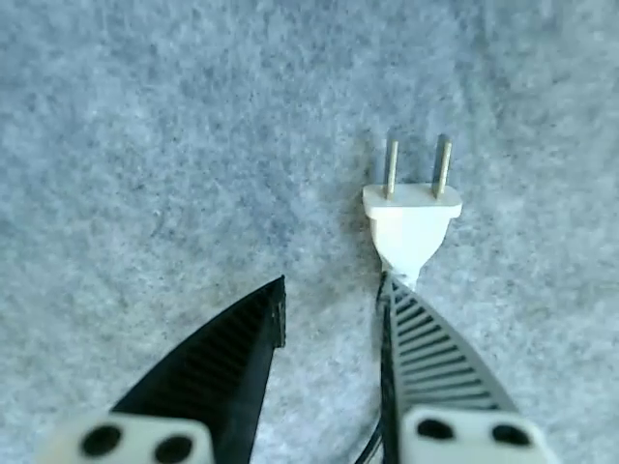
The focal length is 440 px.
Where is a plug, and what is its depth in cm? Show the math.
Location: (412, 218)
Endpoints: (369, 219), (462, 203)
Size in pixels = sqrt((462 - 369)^2 + (219 - 203)^2) = 94 px
True size ≈ 2.4 cm
Depth = focal length * true size / size in pixels = 440 * 2.4 / 94 = 11.2 cm
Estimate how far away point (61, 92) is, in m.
0.107
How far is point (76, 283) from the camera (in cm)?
13.2
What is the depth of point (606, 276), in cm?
13.0
